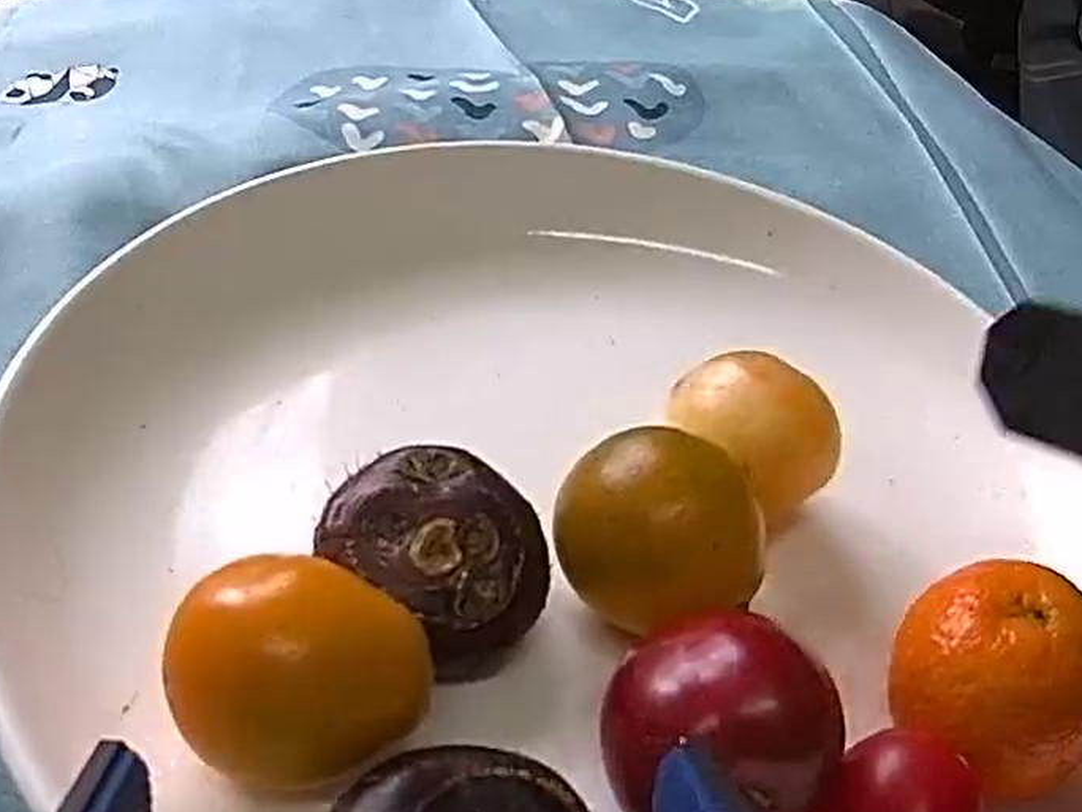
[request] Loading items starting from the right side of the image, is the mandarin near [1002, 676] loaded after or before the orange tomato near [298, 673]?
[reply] before
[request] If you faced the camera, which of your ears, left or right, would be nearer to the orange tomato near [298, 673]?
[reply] right
